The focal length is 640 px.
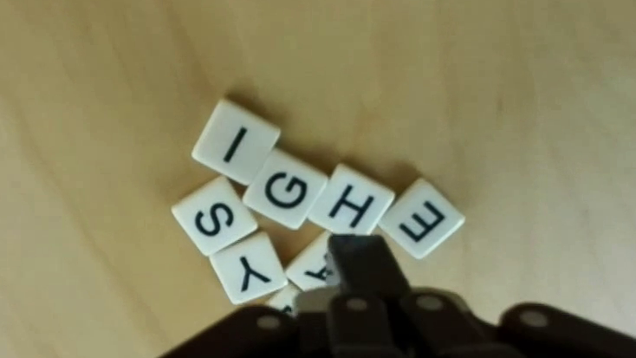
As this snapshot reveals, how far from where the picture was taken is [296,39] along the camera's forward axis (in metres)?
0.169

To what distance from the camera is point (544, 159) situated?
188mm

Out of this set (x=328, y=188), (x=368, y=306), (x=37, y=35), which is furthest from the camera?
(x=328, y=188)

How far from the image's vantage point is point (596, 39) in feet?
0.579

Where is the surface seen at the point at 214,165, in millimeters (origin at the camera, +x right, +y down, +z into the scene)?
(-29, -4, 176)

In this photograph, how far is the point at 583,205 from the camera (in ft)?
0.638

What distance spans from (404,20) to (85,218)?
0.346ft

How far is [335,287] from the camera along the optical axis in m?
0.155

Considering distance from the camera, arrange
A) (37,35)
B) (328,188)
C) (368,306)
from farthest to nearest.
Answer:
(328,188) > (37,35) > (368,306)

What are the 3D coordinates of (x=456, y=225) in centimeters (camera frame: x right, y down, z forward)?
(3.9, 1.4, 18.9)

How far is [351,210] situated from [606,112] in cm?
7.4

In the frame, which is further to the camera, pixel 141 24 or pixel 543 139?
pixel 543 139

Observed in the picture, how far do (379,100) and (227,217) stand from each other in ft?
0.176

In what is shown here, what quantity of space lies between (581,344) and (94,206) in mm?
130

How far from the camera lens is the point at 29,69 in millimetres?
165

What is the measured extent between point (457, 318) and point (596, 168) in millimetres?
88

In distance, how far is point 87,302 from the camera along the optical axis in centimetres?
19.2

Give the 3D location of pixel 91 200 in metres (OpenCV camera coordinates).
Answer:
(-0.066, 0.006, 0.180)

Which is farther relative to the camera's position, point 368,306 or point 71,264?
point 71,264

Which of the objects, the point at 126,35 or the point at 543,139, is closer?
the point at 126,35

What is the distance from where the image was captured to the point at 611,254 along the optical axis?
0.661ft

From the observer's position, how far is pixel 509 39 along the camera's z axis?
0.174 m

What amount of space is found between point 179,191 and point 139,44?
0.140 ft
